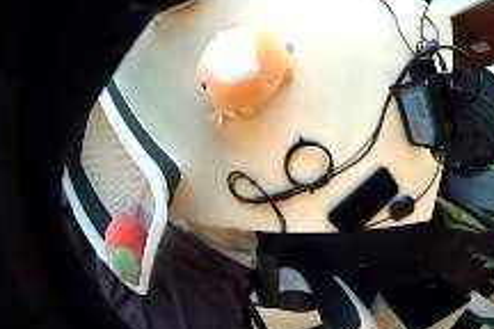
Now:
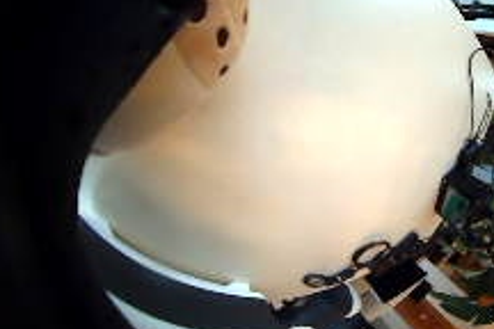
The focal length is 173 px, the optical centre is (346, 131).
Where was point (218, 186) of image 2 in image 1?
[202, 41]
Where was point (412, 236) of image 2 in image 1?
[382, 173]
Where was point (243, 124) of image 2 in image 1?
[226, 12]
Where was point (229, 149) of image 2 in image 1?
[216, 23]
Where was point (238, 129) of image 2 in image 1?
[224, 14]
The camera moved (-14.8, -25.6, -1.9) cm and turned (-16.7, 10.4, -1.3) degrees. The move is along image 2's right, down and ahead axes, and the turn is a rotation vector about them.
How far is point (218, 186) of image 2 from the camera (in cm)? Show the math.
In image 1: (202, 41)
Lens distortion: too large to triangulate
Depth by eye: about 13.2 cm
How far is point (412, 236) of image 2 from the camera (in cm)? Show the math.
In image 1: (382, 173)
Lens distortion: too large to triangulate
Depth by eye: about 34.6 cm
